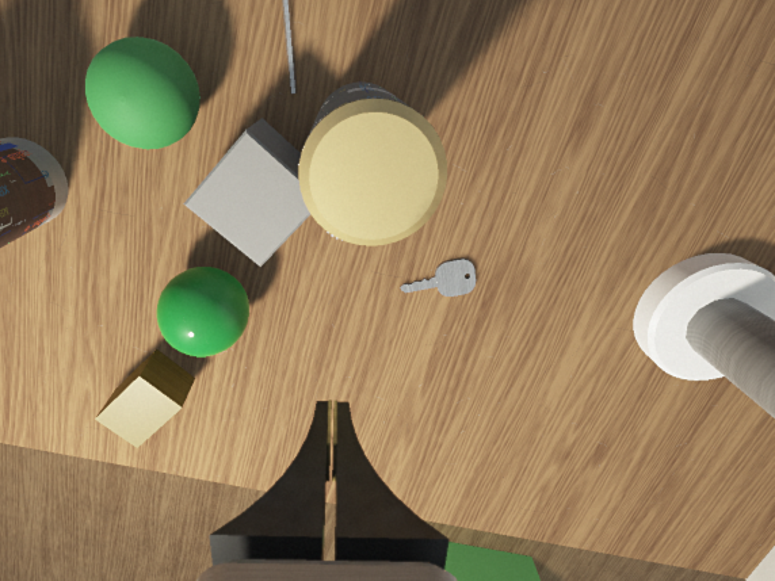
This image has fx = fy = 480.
For the fingertips to be even with the driver bit at pixel (286, 12), the arm must advance 18 cm.
The approach depth from the fingertips to the key at pixel (447, 279) is about 18 cm.
The lateral offset of the ball at pixel (142, 92) from the gripper fingertips is 9 cm left.
Lining up the fingers on the driver bit at pixel (286, 12) means moving them 3 cm left and 13 cm up.
For a straight-on approach to the block at pixel (254, 192), shift the end effector 4 cm left and 4 cm up.
Measured along the approach axis, the fingertips are short of the spot at (637, 442) by 18 cm.
The left/right displacement of the spot at (637, 442) relative to the tool tip is 24 cm right.
Along the gripper's pointing direction, the block at pixel (254, 192) lies ahead of the fingertips by 13 cm.
